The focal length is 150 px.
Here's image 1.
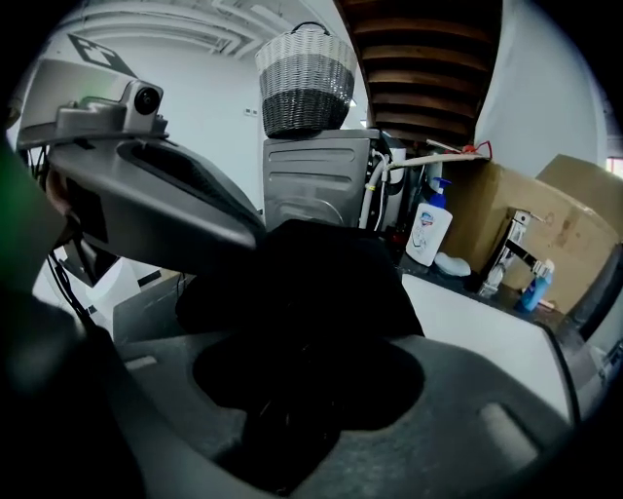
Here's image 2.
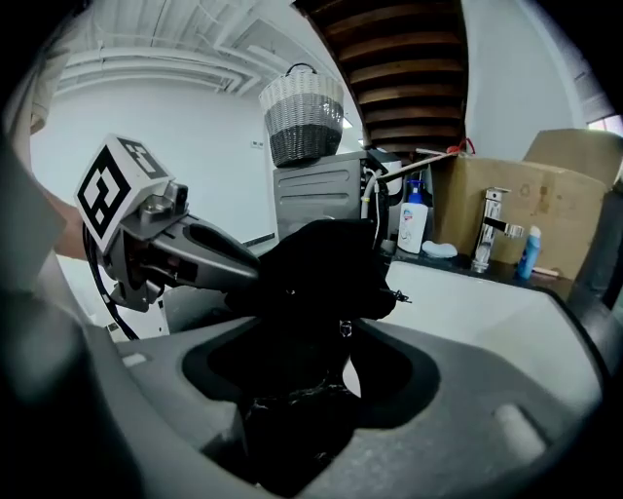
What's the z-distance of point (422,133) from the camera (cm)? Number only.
127.5
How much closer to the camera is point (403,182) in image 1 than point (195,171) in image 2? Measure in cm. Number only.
24.4
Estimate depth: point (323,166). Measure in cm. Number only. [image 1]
49.8
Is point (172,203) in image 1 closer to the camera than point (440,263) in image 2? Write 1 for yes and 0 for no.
1
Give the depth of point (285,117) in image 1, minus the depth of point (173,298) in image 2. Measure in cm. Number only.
24.6
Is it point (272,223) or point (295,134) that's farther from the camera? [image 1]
point (272,223)
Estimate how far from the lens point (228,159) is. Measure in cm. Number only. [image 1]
155.6
